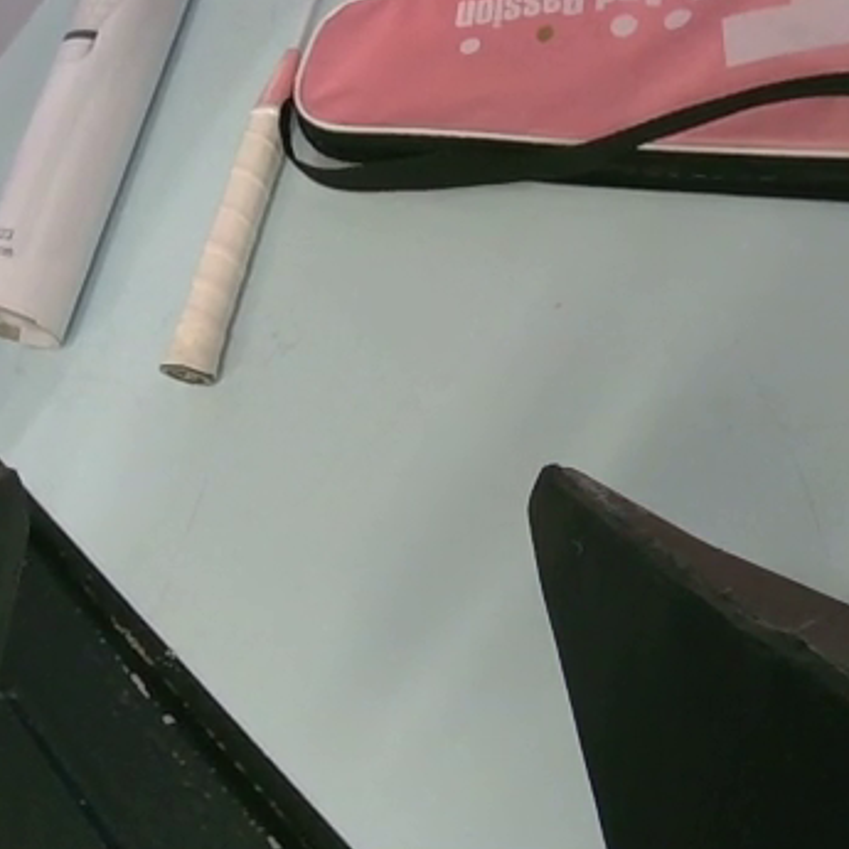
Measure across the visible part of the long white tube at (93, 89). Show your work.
Real size ≈ 6.2 cm
Edges: (49, 72), (146, 109)
Size in the image = √((146 − 49)² + (109 − 72)²) = 104 px
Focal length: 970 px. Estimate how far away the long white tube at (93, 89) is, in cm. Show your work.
Distance = focal length × real size ÷ size in the image = 970 × 6.2 ÷ 104 = 57.8 cm
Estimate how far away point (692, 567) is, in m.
0.100
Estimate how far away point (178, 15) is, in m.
0.631
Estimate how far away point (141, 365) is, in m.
0.545
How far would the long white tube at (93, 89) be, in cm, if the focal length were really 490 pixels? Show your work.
Distance = focal length × real size ÷ size in the image = 490 × 6.2 ÷ 104 = 29.2 cm
